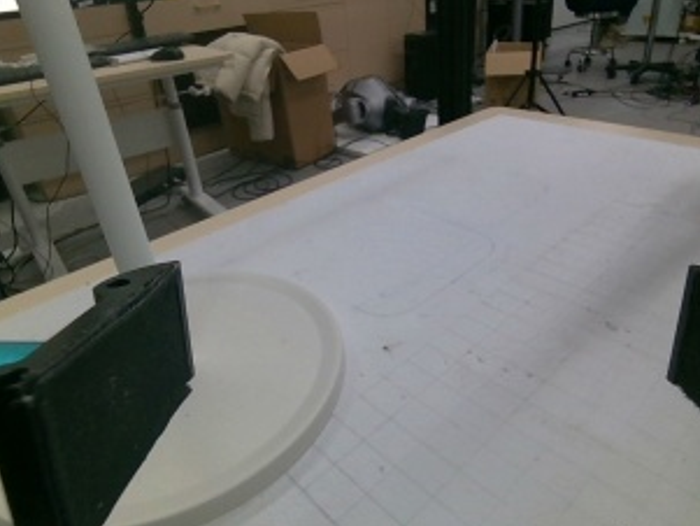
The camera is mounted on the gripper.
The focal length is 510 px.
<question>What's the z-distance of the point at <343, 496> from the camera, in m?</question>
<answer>~0.23 m</answer>
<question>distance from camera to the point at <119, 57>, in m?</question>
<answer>~1.61 m</answer>
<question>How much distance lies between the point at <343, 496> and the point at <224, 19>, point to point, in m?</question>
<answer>~2.77 m</answer>
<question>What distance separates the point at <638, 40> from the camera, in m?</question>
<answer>~4.06 m</answer>
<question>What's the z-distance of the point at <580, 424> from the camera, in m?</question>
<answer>~0.25 m</answer>
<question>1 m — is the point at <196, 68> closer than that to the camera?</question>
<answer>no</answer>
